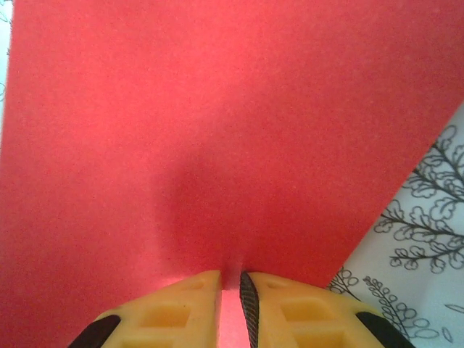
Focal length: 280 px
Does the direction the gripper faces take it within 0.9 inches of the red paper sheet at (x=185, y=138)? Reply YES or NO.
NO
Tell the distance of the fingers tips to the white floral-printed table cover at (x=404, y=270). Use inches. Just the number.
2.0
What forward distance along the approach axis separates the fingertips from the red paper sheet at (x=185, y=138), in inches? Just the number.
0.2
